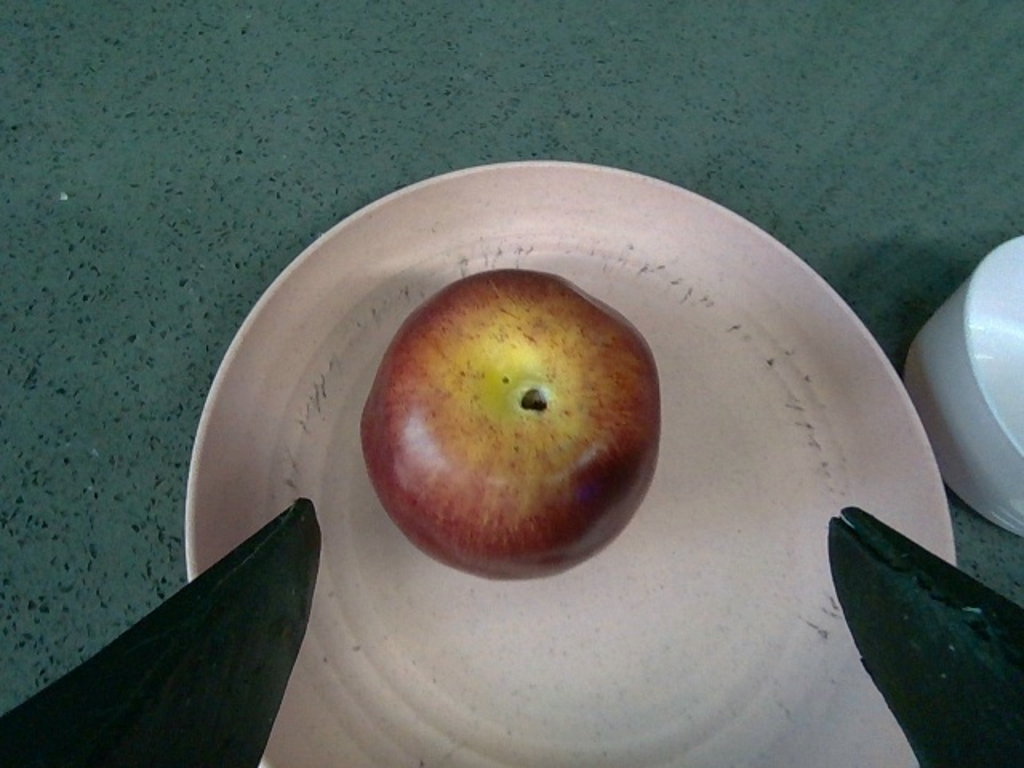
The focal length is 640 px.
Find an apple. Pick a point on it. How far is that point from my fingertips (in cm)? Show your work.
Where the fingertips would meet: at (566, 528), depth ≈ 10.2 cm
Apple: at (514, 420), depth ≈ 13.5 cm
Forward = object depth − fingertip depth = 13.5 − 10.2 = 3.3 cm
Right of the fingertips ≈ -0.8 cm
Down from the fingertips ≈ -1.6 cm
Distance = √(forward² + right² + down²) = √(3.3² + (-0.8)² + (-1.6)²) = 3.8 cm
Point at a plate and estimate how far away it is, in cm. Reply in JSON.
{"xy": [754, 482], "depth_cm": 21.3}
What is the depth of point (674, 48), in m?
0.306
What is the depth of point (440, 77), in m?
0.271
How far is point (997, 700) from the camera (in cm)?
7.1
